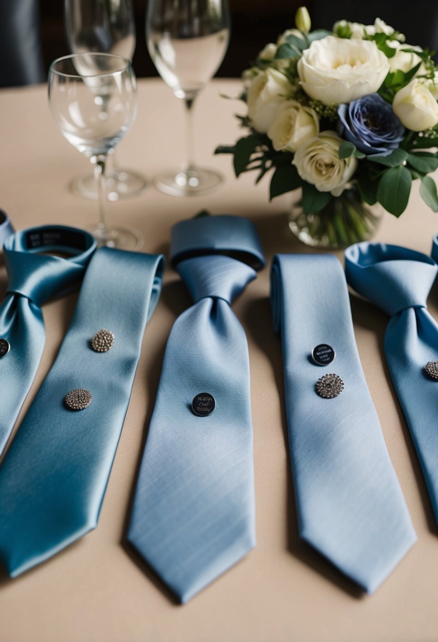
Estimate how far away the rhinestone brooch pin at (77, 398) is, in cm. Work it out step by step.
Edges: (63, 400), (92, 400)
Actual size ≈ 2.9 cm
Size in pixels = 92 - 63 = 29 px
Focal length ≈ 640 px
Depth = focal length · actual size / size in pixels = 640 · 2.9 / 29 = 64.0 cm
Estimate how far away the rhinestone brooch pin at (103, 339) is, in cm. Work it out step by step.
Edges: (89, 342), (114, 342)
Actual size ≈ 2.7 cm
Size in pixels = 114 - 89 = 25 px
Depth = focal length · actual size / size in pixels = 640 · 2.7 / 25 = 69.1 cm
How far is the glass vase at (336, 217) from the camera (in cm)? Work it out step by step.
Edges: (292, 233), (382, 208)
Actual size ≈ 13.2 cm
Size in pixels = √((382 - 292)² + (233 - 208)²) = 93 px
Depth = focal length · actual size / size in pixels = 640 · 13.2 / 93 = 90.8 cm
